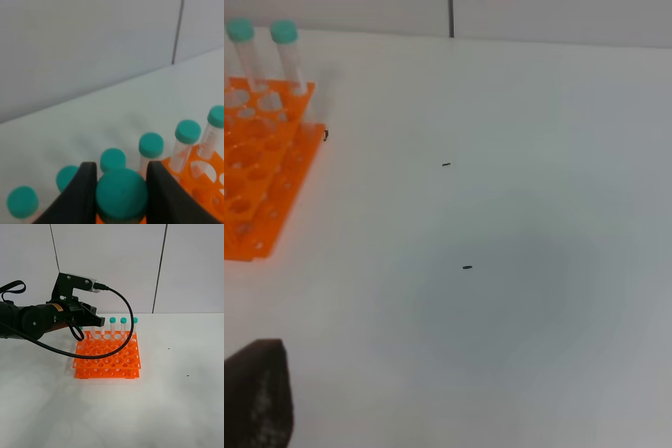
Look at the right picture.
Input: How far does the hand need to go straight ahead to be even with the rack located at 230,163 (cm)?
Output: 35.8
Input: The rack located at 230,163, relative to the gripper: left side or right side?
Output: left
